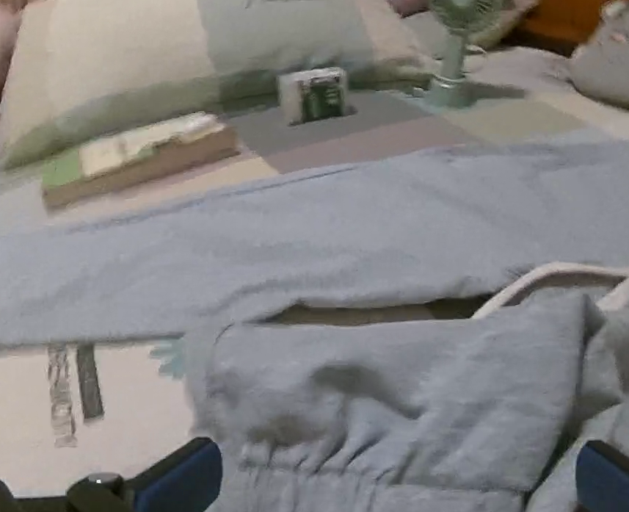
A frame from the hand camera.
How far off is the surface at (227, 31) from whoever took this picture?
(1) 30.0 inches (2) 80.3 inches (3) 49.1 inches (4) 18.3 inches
1
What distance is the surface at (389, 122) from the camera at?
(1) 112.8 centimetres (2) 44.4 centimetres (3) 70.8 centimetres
3
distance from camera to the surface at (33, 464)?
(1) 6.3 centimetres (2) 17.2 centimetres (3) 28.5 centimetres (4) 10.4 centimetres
3
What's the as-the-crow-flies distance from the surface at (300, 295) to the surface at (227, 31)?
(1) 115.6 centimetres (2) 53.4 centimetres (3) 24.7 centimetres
2
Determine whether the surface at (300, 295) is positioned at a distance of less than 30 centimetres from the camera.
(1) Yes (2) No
2
